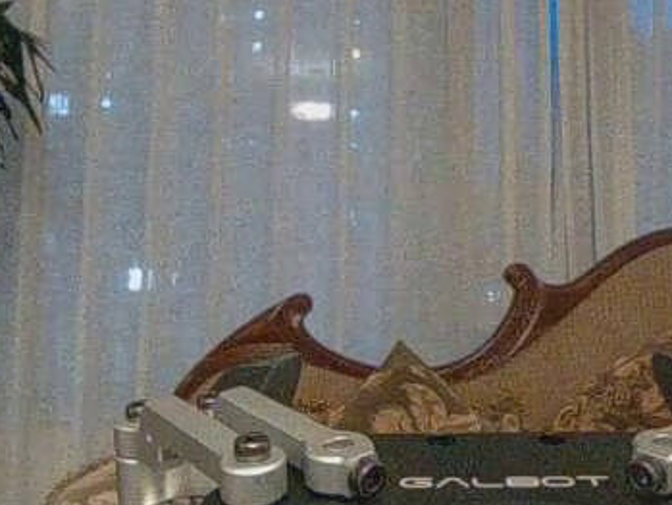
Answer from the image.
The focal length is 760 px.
In this image, the depth of the point at (x=228, y=14) is roughly 2.53 m.
The estimated depth of the point at (x=301, y=20) from the camera is 2.54 m.
The point at (x=636, y=68) is at a depth of 2.62 m.
Out of the point at (x=543, y=351) and the point at (x=27, y=419), the one further from the camera is the point at (x=27, y=419).
Judging by eye, the point at (x=534, y=193) is 2.58 m from the camera.
Along the camera's viewing axis, the point at (x=258, y=184) is 2.55 m out.
